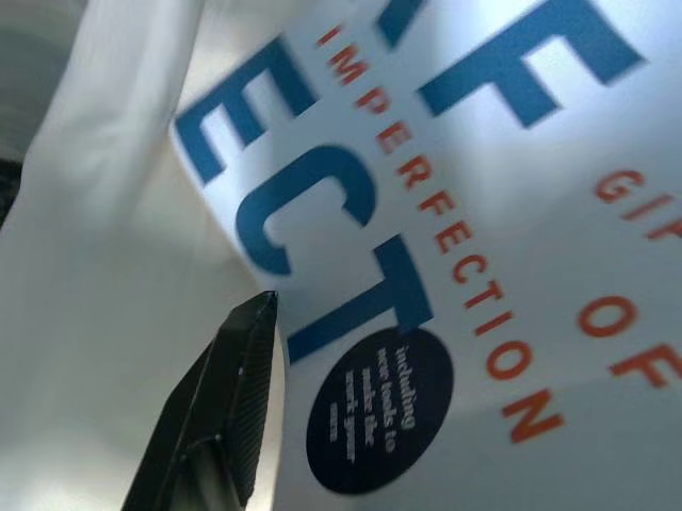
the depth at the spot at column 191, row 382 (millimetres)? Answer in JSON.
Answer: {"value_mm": 75}
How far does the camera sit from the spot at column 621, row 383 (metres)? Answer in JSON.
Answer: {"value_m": 0.064}
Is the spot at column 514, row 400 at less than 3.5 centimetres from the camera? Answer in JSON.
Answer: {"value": false}
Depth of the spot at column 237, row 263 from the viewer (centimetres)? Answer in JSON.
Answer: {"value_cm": 12.0}
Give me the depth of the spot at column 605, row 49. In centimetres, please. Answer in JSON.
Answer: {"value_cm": 8.4}
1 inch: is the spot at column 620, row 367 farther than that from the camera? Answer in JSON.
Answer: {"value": true}
